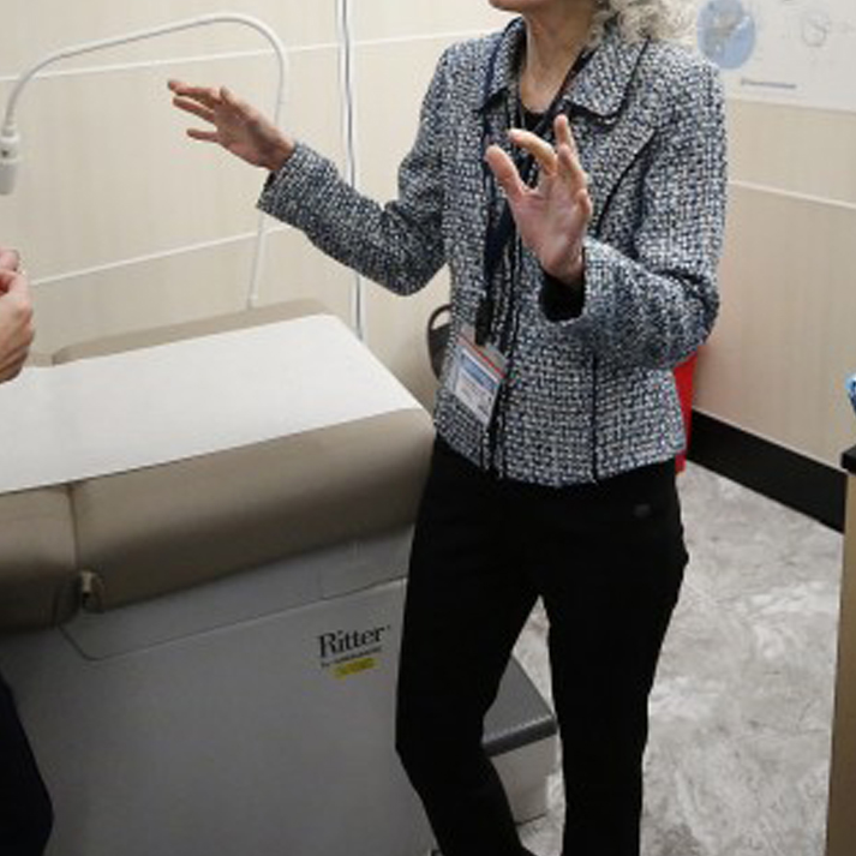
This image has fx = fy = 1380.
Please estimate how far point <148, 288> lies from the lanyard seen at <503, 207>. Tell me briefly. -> Straight line: 125cm.
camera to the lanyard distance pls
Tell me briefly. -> Looks like 152cm.
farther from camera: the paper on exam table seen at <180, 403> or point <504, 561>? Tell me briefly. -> The farther one is the paper on exam table seen at <180, 403>.
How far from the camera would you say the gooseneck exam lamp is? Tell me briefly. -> I'd say 226cm.
